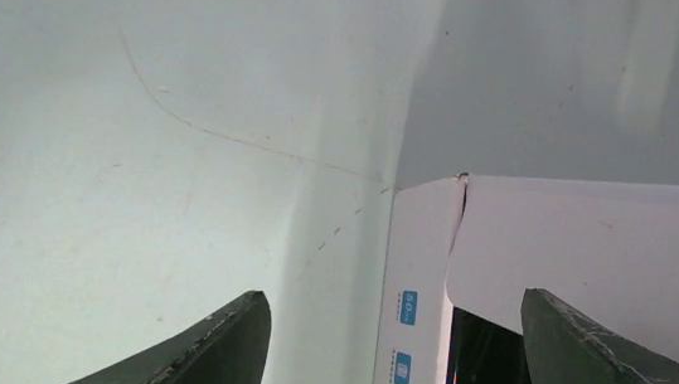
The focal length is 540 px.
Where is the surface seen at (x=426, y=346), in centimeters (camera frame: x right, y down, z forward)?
(3.8, 6.8, 23.1)

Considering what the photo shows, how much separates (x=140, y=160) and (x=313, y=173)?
0.077m

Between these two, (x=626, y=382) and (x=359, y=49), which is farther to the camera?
(x=359, y=49)

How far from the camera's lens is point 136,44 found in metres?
0.248

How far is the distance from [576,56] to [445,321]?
226 millimetres

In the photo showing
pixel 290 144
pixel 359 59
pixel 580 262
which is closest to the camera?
pixel 580 262

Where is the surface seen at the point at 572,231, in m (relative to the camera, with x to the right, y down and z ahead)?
(0.075, 0.012, 0.167)

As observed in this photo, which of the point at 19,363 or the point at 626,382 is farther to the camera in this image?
the point at 19,363

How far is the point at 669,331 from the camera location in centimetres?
12.9

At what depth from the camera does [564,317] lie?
109 mm

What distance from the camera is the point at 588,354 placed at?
9.0cm

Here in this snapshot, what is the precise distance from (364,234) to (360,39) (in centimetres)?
10.2

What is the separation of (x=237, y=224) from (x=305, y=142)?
5.2cm

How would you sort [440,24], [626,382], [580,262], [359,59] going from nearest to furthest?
1. [626,382]
2. [580,262]
3. [359,59]
4. [440,24]

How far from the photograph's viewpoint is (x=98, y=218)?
233mm

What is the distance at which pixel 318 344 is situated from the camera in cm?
26.1

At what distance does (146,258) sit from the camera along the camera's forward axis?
0.237m

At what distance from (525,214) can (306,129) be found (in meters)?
0.124

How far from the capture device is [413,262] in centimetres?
25.5

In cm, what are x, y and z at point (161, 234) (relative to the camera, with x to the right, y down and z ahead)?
(-7.5, 1.9, 24.1)

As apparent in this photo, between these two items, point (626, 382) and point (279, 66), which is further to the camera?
point (279, 66)

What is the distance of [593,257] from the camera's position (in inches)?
6.17

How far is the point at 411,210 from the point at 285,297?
0.074 metres
